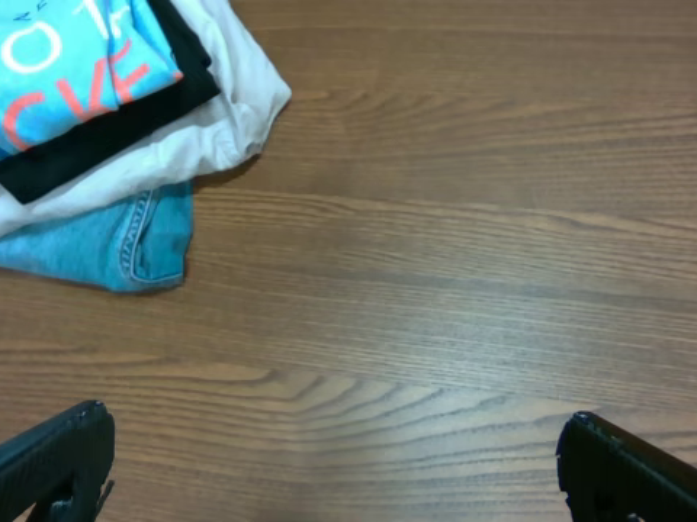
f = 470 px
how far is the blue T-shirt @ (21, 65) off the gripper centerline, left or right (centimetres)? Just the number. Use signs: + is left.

+21.3

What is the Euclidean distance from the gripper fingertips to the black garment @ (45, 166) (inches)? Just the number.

14.2

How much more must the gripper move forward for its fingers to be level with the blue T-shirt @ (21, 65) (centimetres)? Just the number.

26.6

